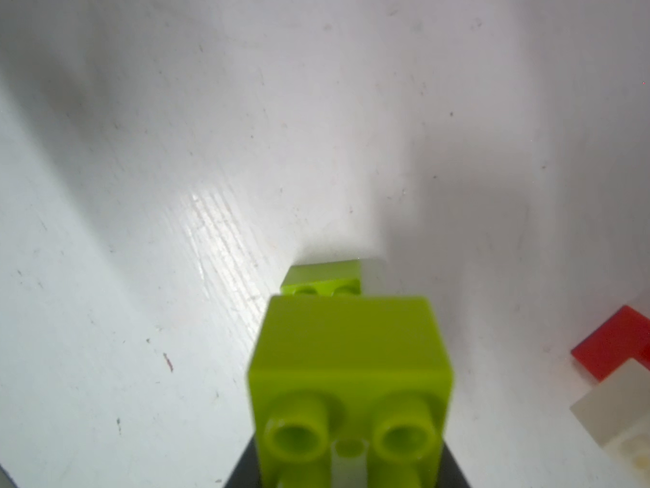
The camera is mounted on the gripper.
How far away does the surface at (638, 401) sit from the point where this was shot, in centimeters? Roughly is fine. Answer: ~12 cm
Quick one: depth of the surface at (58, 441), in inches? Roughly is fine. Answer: ~7 in
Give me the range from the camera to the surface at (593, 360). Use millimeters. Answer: ~137 mm
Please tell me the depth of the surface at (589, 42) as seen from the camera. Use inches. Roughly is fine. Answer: ~4 in
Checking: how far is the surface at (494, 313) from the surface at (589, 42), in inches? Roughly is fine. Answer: ~4 in
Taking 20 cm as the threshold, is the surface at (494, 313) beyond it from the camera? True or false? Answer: false
